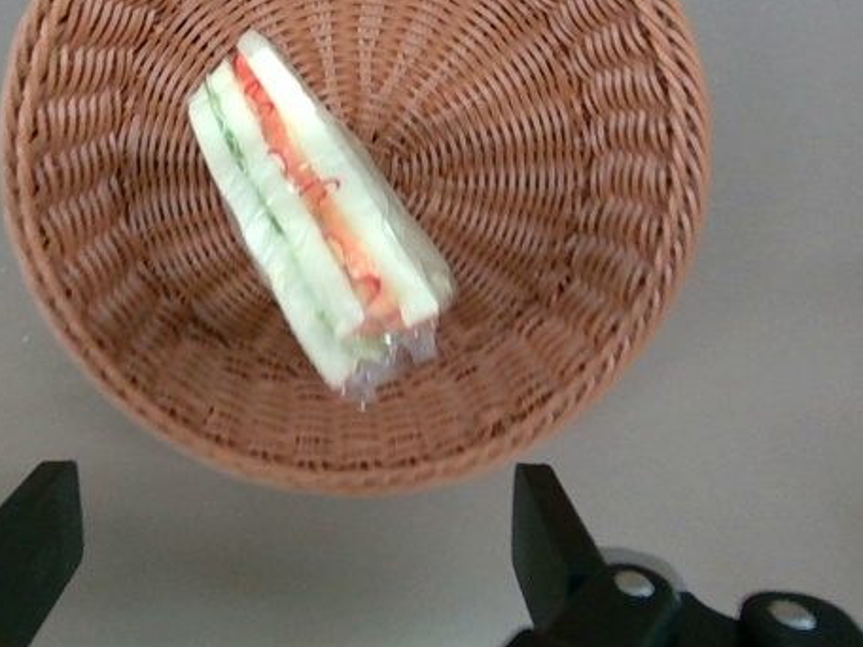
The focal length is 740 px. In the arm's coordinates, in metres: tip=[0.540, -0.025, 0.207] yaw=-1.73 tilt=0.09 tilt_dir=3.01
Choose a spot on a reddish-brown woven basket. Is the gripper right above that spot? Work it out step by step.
Reddish-brown woven basket: pixel (475, 10)
Going straight down, the gripper lands at: (318, 330)
Error right in the picture ≈ 0.067 m
Error up in the picture ≈ 0.107 m
Picture right, in the arm's axes = (cos(yaw), sin(yaw)) = (cos(-1.73), sin(-1.73)) = (-0.159, -0.987)
Picture up, in the arm's axes = (-sin(yaw), cos(yaw)) = (0.987, -0.159)
Move = error right * picture right + error up * picture up = 0.067 * (-0.159, -0.987) + 0.107 * (0.987, -0.159) = (0.095, -0.083) m
Target = tip + move = (0.540, -0.025) + (0.095, -0.083) = (0.635, -0.108) m
Distance to move = sqrt(0.095^2 + (-0.083)^2) = 0.126 m
Lined up (within 0.02 m)? 0.126 >= 0.02, so no
